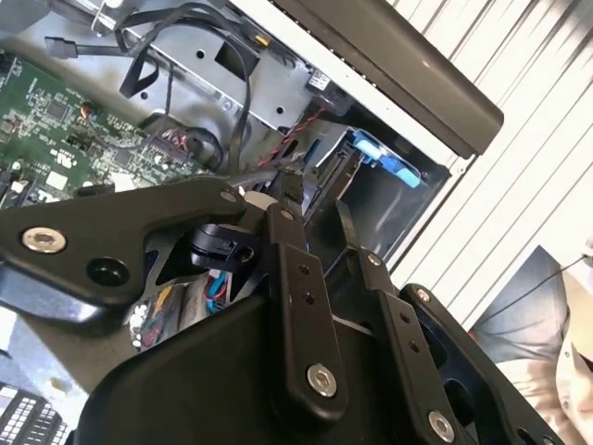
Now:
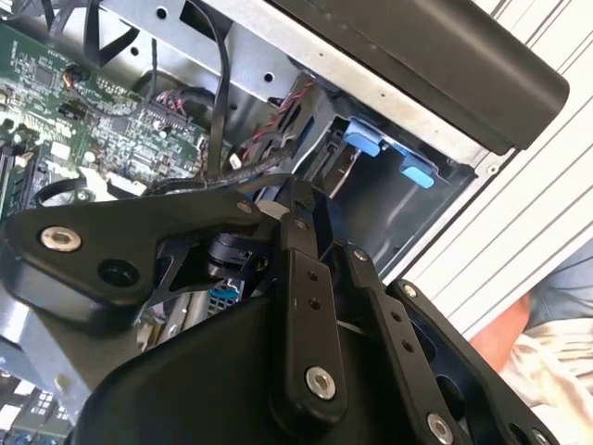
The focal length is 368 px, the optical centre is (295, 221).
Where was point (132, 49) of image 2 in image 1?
[143, 94]
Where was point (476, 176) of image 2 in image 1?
[450, 175]
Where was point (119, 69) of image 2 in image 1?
[129, 109]
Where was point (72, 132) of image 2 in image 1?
[73, 163]
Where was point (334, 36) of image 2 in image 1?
[356, 64]
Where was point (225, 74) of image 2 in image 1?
[246, 104]
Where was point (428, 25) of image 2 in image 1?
[416, 62]
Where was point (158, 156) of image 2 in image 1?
hidden
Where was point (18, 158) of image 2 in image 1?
[15, 184]
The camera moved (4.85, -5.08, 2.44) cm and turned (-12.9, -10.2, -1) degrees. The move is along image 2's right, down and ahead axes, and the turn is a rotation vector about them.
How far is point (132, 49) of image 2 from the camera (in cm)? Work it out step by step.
In image 1: (143, 94)
Lens distortion: small
Without the rotation = (143, 94) rotated by (12.9, 10.2, 1) degrees = (206, 0)
Disparity in x = 206 - 132 = 74 px
Pixels from centre = 206 - 295 = -89 px
Depth = (focal length * move right - pixels from centre * move ahead) / disparity = (368 * 4.85 - (-89) * 2.44) / 74 = (1784.8 - (-217.16)) / 74 = 2001.96 / 74 = 27.1 cm
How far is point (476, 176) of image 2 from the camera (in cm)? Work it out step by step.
In image 1: (450, 175)
Lens distortion: small
Without the rotation = (450, 175) rotated by (12.9, 10.2, 1) degrees = (549, 81)
Disparity in y = 81 - 176 = -95 px
Pixels from centre = 81 - 221 = -140 px
Depth = (focal length * move down - pixels from centre * move ahead) / disparity = (368 * (-5.08) - (-140) * 2.44) / (-95) = (-1869.44 - (-341.6)) / (-95) = -1527.84 / (-95) = 16.1 cm
